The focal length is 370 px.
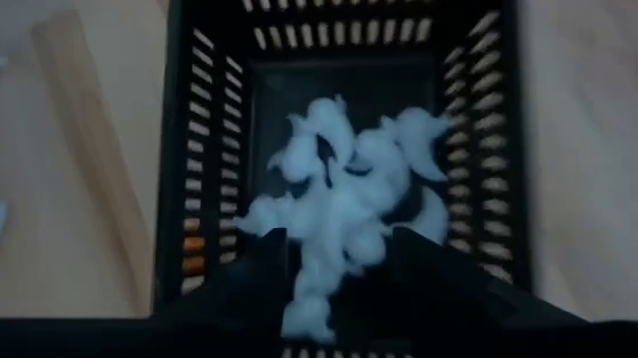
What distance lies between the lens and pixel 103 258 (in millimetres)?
173

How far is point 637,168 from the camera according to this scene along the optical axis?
0.509 feet

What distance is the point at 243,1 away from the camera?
0.141 metres

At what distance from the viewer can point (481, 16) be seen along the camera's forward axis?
5.01 inches

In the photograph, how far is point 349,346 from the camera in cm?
14.9

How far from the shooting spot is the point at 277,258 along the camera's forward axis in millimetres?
87

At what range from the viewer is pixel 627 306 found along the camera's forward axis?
149 mm

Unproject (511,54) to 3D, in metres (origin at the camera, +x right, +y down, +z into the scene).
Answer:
(0.056, -0.036, 0.111)

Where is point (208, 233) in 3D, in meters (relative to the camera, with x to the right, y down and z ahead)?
(-0.041, 0.020, 0.135)

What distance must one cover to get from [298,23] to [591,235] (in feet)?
0.479

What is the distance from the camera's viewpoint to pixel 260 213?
156mm

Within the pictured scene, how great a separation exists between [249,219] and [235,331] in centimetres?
10.0

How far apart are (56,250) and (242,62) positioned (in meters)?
0.129

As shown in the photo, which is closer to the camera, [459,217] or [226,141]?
[459,217]

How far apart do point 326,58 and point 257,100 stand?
0.037 meters

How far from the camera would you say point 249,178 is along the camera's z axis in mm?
164

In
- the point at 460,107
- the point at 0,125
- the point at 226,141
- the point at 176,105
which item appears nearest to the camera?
the point at 176,105

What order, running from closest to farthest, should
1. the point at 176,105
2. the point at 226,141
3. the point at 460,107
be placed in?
the point at 176,105 → the point at 460,107 → the point at 226,141

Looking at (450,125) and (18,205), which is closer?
(450,125)

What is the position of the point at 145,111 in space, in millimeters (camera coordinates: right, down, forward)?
(-86, -34, 181)

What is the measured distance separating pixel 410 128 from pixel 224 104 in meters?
0.076

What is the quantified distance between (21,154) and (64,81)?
44 millimetres
